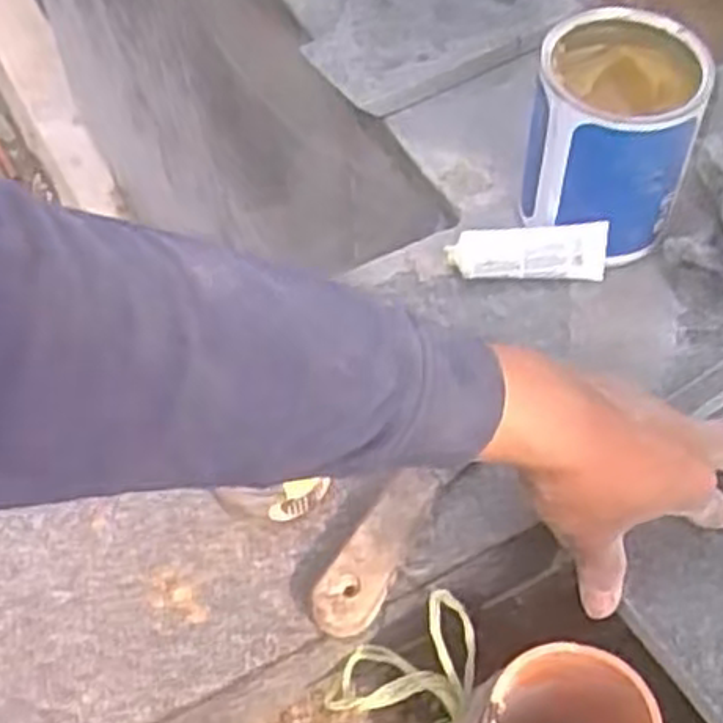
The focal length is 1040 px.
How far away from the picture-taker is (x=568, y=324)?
652 mm

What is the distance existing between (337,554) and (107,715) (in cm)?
13.7

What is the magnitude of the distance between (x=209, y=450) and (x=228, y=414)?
1.6 centimetres

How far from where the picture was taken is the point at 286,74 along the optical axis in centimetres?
95.3

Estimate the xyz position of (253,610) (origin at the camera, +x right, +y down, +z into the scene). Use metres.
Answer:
(-0.056, 0.130, 0.542)

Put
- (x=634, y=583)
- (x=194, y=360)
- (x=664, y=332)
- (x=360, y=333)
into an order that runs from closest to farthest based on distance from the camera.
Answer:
(x=194, y=360), (x=360, y=333), (x=634, y=583), (x=664, y=332)

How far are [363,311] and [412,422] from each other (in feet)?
0.144

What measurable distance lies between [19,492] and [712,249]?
0.461 meters

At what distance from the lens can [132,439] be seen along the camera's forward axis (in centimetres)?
34.2

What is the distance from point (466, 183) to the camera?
0.735 meters

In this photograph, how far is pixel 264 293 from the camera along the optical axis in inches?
13.93

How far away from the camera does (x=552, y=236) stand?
64.7 centimetres

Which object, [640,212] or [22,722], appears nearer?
[22,722]

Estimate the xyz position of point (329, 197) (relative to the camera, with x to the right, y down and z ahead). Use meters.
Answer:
(-0.029, -0.150, 0.966)

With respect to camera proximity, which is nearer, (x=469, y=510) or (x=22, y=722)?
(x=22, y=722)

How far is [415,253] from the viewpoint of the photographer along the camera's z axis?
2.273 feet

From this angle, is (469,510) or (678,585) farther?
(469,510)

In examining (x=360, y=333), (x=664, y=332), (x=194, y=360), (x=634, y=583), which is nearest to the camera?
(x=194, y=360)

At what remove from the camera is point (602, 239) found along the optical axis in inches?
25.89

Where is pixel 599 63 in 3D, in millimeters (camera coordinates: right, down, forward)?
(152, -190, 667)

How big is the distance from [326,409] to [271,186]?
0.750 meters

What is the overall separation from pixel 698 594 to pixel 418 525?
5.93 inches

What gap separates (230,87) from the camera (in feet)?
3.437
